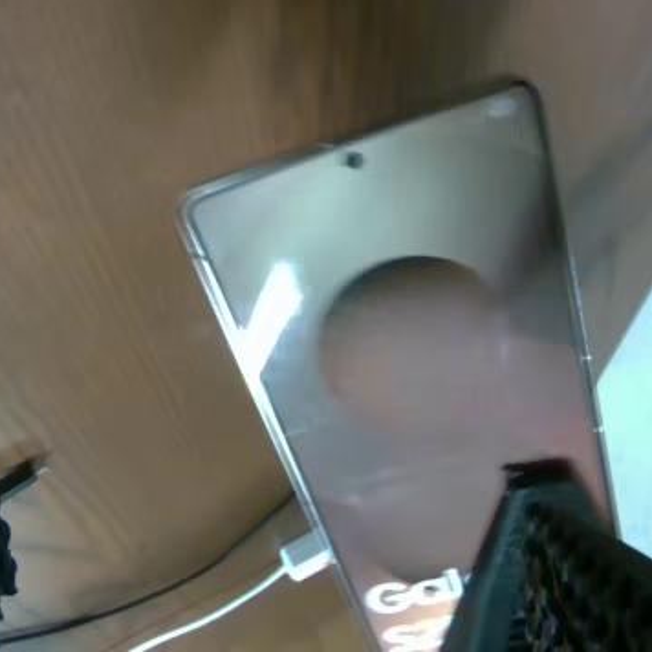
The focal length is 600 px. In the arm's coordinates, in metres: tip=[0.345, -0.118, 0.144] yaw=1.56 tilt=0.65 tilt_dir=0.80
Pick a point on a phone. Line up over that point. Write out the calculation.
Phone: at (378, 248)
Spot straight below the gripper: (35, 90)
Gap right in the image ~ 0.046 m
Gap up in the image ~ 0.009 m, ignoring height (the point only appears below the landing spot because of the viewpoint)
Image right, in the arm's axes = (cos(yaw), sin(yaw)) = (cos(1.56), sin(1.56)) = (0.011, 1.000)
Image up, in the arm's axes = (-sin(yaw), cos(yaw)) = (-1.000, 0.011)
Move = gap right * image right + gap up * image up = 0.046 * (0.011, 1.000) + 0.009 * (-1.000, 0.011) = (-0.008, 0.046) m
New position = tip + move = (0.345, -0.118) + (-0.008, 0.046) = (0.337, -0.072) m
Length of the move = sqrt((-0.008)**2 + 0.046**2) = 0.047 m
Lined up before the move (within 0.02 m)? 0.047 >= 0.02, so no
